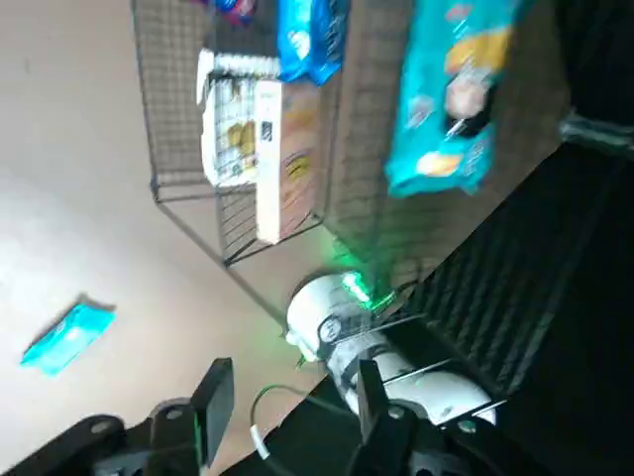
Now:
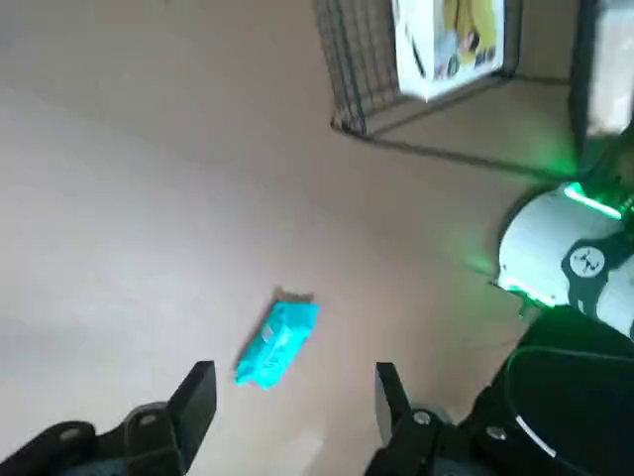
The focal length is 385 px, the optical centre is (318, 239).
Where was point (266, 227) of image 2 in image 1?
[80, 244]
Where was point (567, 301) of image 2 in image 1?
[317, 359]
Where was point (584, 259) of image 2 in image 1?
[329, 328]
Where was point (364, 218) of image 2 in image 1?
[169, 258]
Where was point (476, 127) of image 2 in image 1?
hidden
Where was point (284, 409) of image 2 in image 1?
[68, 401]
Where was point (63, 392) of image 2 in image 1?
out of view
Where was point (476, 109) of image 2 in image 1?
hidden
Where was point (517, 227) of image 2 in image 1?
[302, 296]
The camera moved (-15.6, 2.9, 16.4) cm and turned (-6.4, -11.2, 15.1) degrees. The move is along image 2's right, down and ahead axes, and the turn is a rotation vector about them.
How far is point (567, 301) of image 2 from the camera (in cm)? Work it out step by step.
Same point in image 1: (317, 359)
Lens distortion: small
Corrected for the turn = (317, 359) rotated by (6.4, 11.2, -15.1) degrees = (417, 302)
Disparity in x = 417 - 567 = -150 px
Pixels from centre = 417 - 318 = 99 px
Depth = (focal length * move right - pixels from centre * move ahead) / disparity = (385 * (-15.6) - 99 * 16.4) / (-150) = (-6006 - 1623.6) / (-150) = -7629.6 / (-150) = 50.9 cm
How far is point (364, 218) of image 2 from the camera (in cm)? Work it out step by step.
Same point in image 1: (169, 258)
Lens distortion: small
Corrected for the turn = (169, 258) rotated by (6.4, 11.2, -15.1) degrees = (254, 242)
Disparity in x = 254 - 364 = -110 px
Pixels from centre = 254 - 318 = -64 px
Depth = (focal length * move right - pixels from centre * move ahead) / disparity = (385 * (-15.6) - (-64) * 16.4) / (-110) = (-6006 - (-1049.6)) / (-110) = -4956.4 / (-110) = 45.1 cm
